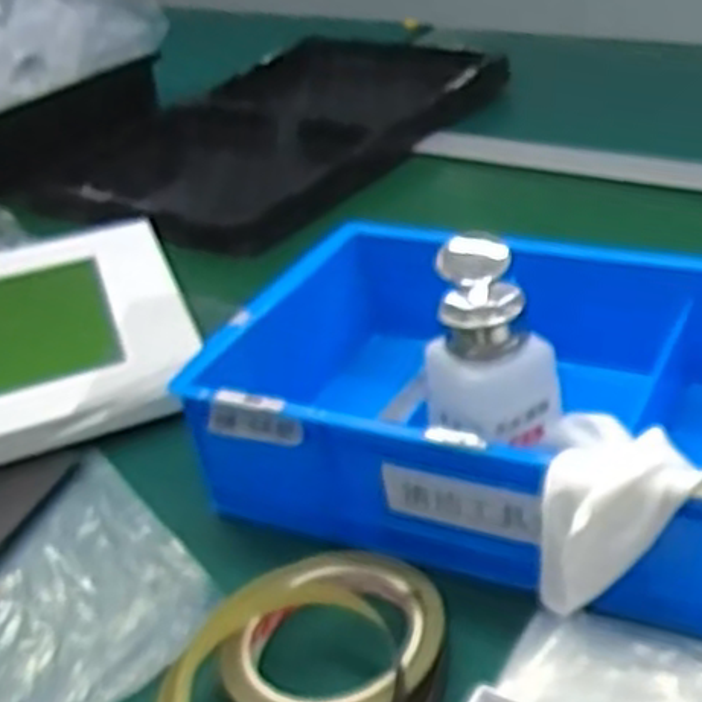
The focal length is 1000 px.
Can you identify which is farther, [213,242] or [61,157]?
[61,157]

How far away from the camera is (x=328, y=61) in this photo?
46.47 inches

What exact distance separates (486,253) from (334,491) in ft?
0.461

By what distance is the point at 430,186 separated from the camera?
99.2cm

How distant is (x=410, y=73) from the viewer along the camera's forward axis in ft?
3.735

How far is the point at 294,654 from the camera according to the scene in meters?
0.481

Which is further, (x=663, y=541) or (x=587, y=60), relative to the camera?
(x=587, y=60)

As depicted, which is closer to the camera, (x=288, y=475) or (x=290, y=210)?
(x=288, y=475)

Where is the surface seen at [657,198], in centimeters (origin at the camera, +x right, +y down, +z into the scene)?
(32.2, -16.1, 101.7)

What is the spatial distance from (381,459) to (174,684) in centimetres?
13.3

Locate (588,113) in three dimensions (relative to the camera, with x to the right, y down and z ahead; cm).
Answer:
(26.5, -26.5, 108.3)

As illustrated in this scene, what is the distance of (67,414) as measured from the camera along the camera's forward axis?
64.6 cm

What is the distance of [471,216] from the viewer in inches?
39.94

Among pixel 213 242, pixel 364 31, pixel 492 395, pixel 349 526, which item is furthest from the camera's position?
pixel 364 31

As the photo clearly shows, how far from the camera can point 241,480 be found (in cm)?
53.1

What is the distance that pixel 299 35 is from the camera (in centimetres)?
124.6

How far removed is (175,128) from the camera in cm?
107.6

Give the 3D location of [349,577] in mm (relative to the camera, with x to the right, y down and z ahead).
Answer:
(0, 108, 481)

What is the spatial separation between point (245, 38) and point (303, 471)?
844 mm

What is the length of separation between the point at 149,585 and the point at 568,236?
2.163 ft

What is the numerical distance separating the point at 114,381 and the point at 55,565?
0.154 meters

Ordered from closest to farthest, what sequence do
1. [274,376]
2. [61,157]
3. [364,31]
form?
[274,376]
[61,157]
[364,31]

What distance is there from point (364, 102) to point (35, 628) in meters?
0.731
